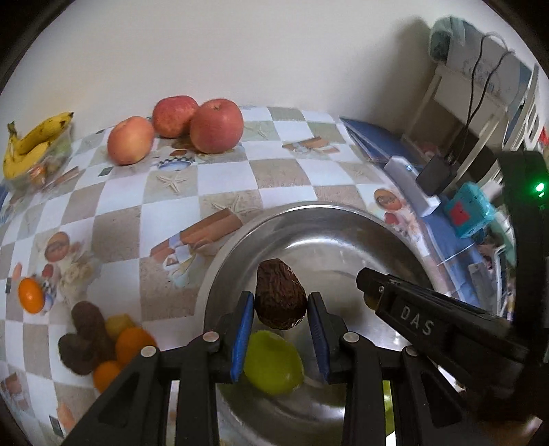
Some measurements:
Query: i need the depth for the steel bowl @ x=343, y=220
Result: The steel bowl @ x=343, y=220 has a depth from the camera of 8.3 in.
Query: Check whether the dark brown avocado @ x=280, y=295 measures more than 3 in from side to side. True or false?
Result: false
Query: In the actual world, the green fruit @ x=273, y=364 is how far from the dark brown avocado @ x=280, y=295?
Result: The vector from the green fruit @ x=273, y=364 to the dark brown avocado @ x=280, y=295 has a length of 2.0 in.
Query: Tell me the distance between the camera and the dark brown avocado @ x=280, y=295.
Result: Relative to the camera, the dark brown avocado @ x=280, y=295 sits at a depth of 4.4 in.
